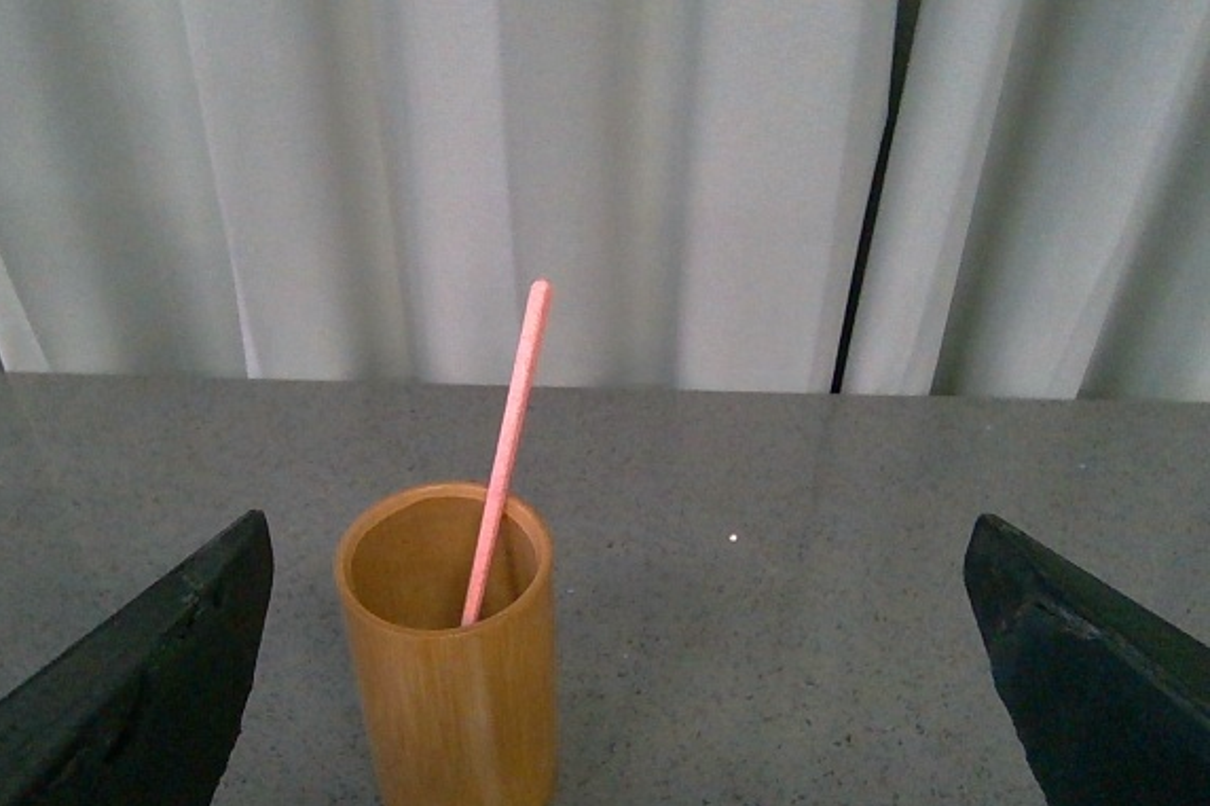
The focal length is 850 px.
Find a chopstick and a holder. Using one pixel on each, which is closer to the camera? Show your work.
Chopstick: pixel (502, 453), depth ≈ 33.0 cm
Holder: pixel (451, 673), depth ≈ 28.8 cm
Depths: 28.8 < 33.0
Answer: holder
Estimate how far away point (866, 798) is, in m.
0.362
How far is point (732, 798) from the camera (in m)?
0.363
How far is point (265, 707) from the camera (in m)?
0.408
